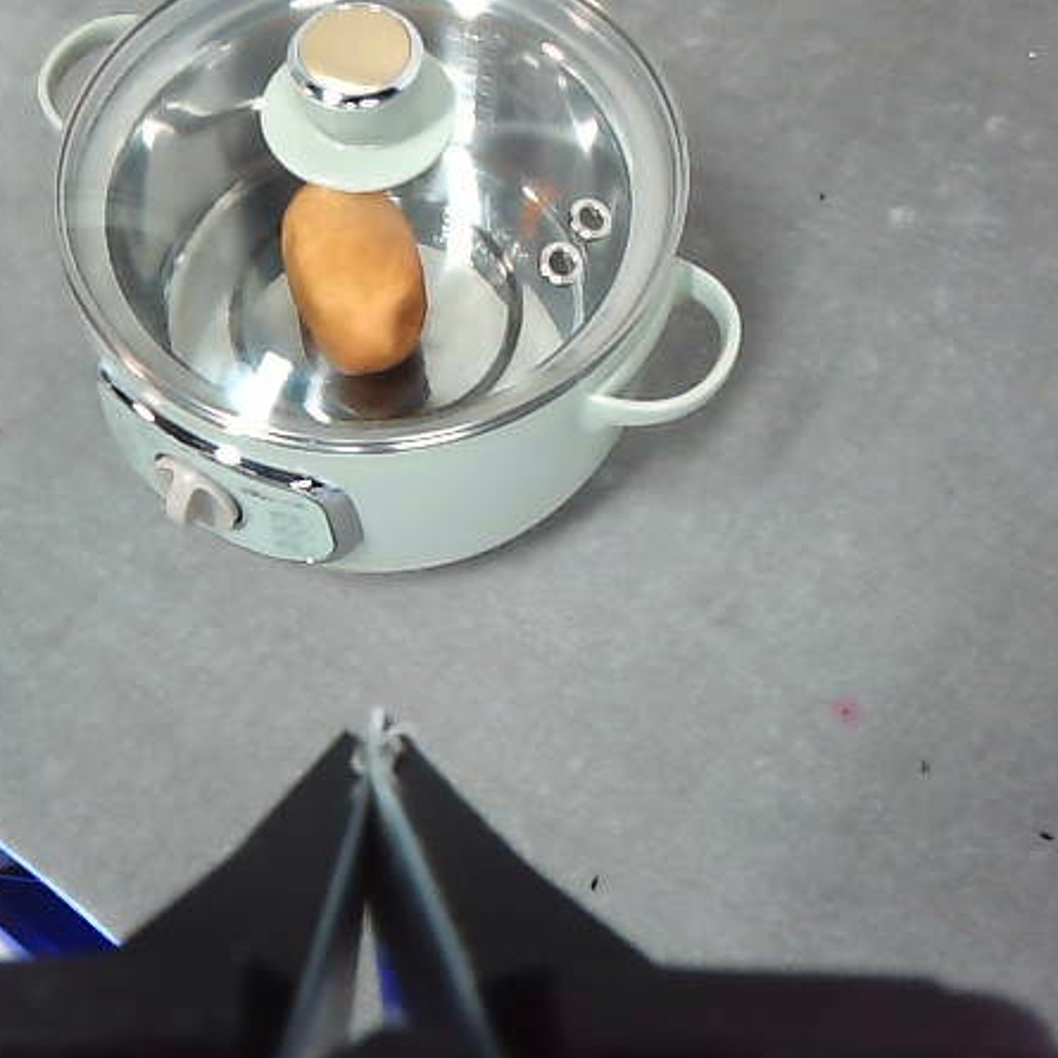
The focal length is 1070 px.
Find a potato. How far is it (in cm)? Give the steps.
Pixel: (353, 279)
Edge pixels: (292, 290), (422, 262)
Apparent span = sqrt((422 - 292)^2 + (290 - 262)^2) = 133 px
Real span ≈ 5.5 cm
Distance = focal length * real span / apparent span = 1070 * 5.5 / 133 = 44.2 cm
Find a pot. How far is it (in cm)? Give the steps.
Pixel: (388, 493)
Edge pixels: (91, 338), (688, 169)
Apparent span = sqrt((688 - 91)^2 + (338 - 169)^2) = 620 px
Real span ≈ 23.3 cm
Distance = focal length * real span / apparent span = 1070 * 23.3 / 620 = 40.2 cm
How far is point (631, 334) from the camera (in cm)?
39.1
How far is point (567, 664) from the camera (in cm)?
47.8
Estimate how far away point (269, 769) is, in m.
0.466
